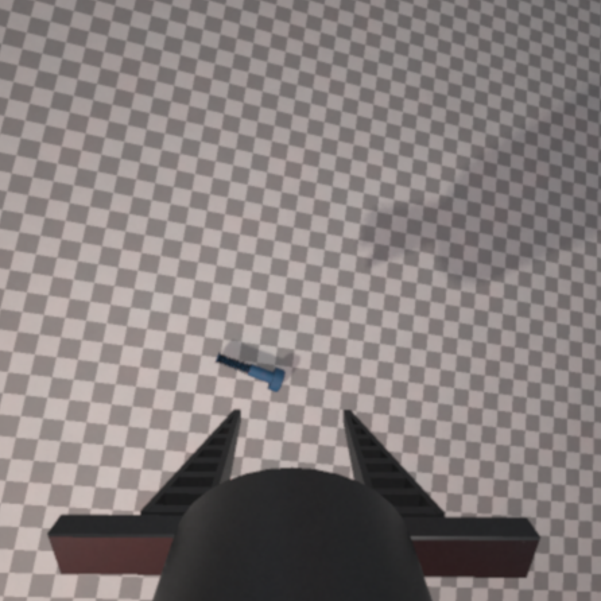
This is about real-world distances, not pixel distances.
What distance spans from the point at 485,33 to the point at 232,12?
21.1 cm

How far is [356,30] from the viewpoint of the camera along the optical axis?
26.9cm

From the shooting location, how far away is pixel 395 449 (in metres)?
0.232

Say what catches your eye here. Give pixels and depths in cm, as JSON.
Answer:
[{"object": "bolt", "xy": [255, 371], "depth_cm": 20.8}]

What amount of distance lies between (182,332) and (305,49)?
0.229 meters

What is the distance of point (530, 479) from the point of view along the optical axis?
24.9cm

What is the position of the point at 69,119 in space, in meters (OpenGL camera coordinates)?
(-0.151, 0.118, -0.217)

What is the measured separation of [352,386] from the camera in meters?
0.232

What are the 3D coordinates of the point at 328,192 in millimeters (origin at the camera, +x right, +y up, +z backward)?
(20, 79, -247)

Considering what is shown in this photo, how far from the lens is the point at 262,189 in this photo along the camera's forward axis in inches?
9.32

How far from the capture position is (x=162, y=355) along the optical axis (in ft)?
0.686

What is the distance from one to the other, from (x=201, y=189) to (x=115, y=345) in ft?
0.384

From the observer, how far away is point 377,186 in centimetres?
25.5

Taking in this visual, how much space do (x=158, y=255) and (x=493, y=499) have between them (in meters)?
0.289

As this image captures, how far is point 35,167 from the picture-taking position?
209 mm
